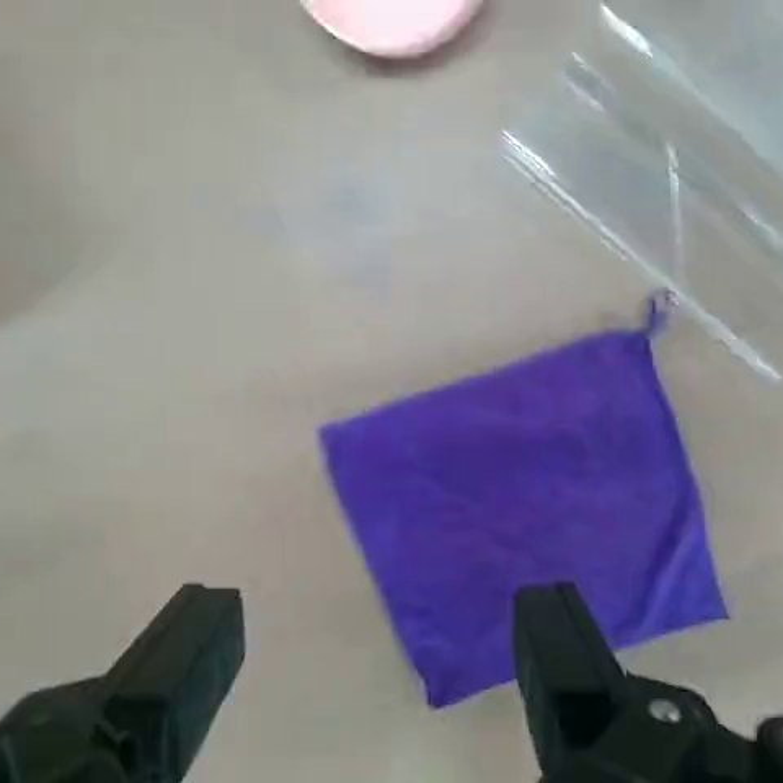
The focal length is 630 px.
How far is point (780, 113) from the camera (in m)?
0.470
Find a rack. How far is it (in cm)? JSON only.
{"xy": [728, 181], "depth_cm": 48.2}
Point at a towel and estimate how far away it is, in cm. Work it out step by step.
Location: (524, 498)
Edges: (368, 566), (688, 465)
Size in pixels = sqrt((688 - 368)**2 + (566 - 465)**2) = 336 px
Physical size ~ 29.0 cm
Depth = focal length * physical size / size in pixels = 630 * 29.0 / 336 = 54.4 cm
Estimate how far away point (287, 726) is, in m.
0.603
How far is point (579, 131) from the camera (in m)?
0.480
